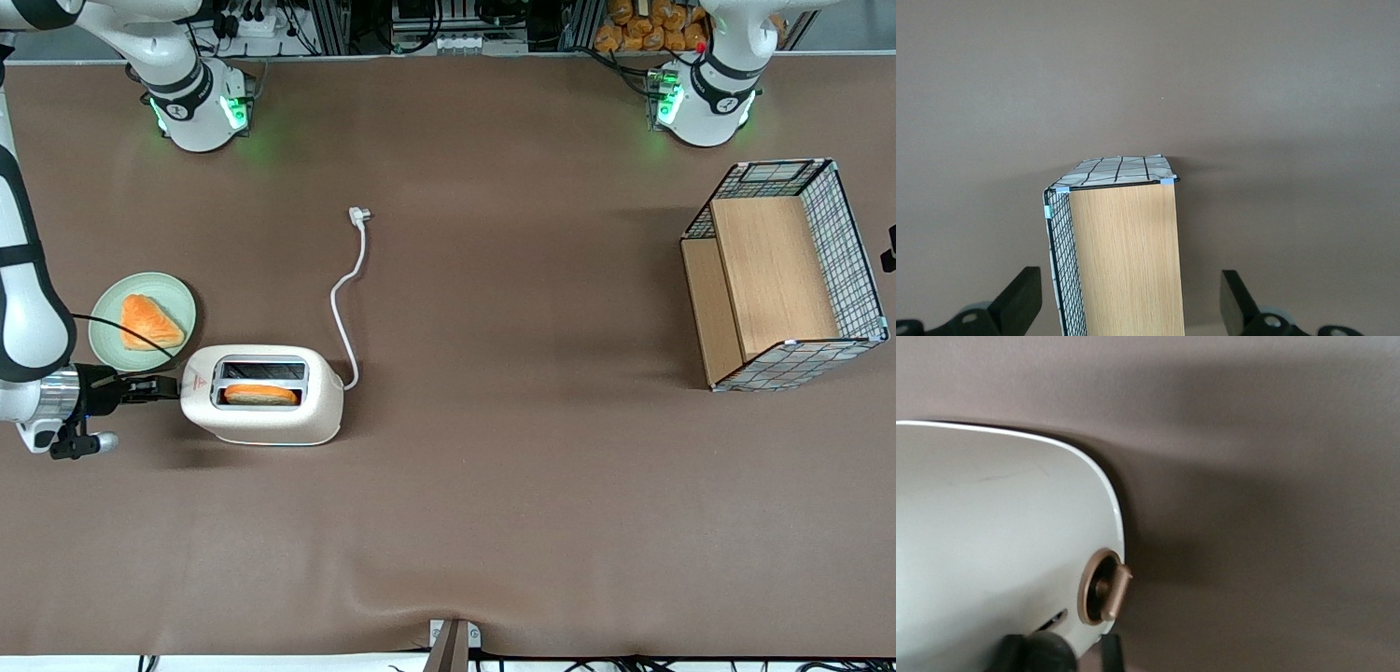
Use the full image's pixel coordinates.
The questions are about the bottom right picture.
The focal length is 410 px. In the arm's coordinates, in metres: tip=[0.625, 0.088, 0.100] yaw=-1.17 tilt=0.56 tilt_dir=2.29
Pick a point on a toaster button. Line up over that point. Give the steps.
Toaster button: pixel (1105, 590)
Going straight down, the gripper lands at: (1063, 648)
Offset right in the image ≈ -0.011 m, ignoring height (the point only appears right of the landing spot because of the viewpoint)
Offset up in the image ≈ -0.003 m
Image right, in the arm's axes = (cos(yaw), sin(yaw)) = (cos(-1.17), sin(-1.17)) = (0.390, -0.921)
Image up, in the arm's axes = (-sin(yaw), cos(yaw)) = (0.921, 0.390)
Move = offset right · image right + offset up · image up = -0.011 · (0.390, -0.921) + (-0.003) · (0.921, 0.390) = (-0.007, 0.009) m
Goal = tip + move = (0.625, 0.088) + (-0.007, 0.009) = (0.618, 0.097) m
Length of the move = √((-0.007)² + 0.009²) = 0.011 m
Lined up before moving (within 0.02 m)? 0.011 < 0.02, so yes
